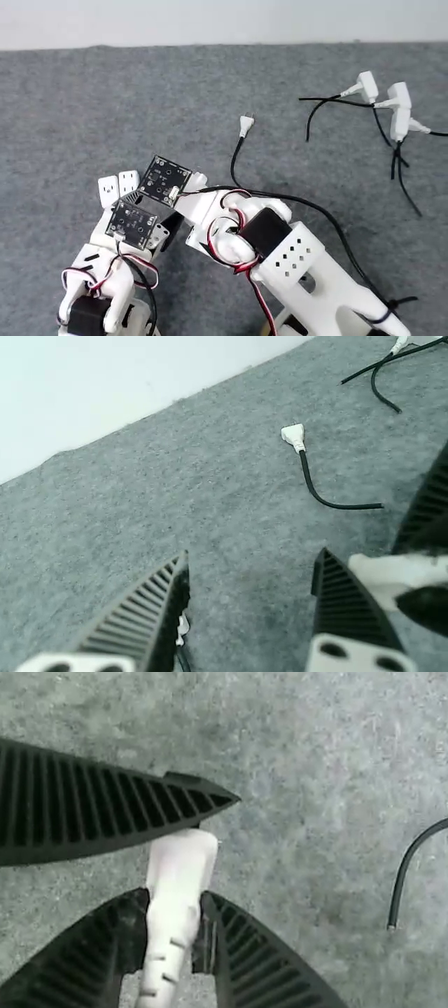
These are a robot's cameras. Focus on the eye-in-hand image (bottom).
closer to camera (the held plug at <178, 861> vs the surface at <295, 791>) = the held plug at <178, 861>
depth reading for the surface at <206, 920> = 122mm
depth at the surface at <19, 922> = 224mm
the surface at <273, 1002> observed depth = 94mm
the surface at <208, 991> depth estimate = 238mm
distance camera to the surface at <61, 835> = 98mm
